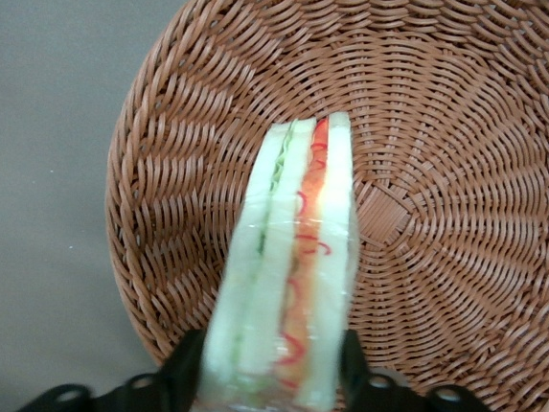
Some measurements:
Which way, right or left, should you tell someone standing in front of the camera and facing it to turn so the basket at (463, 174) is straight ahead?
A) right
B) left
B)
Would turning the camera left swing it toward or away from the basket at (463, 174)?
A) away from
B) toward
A)
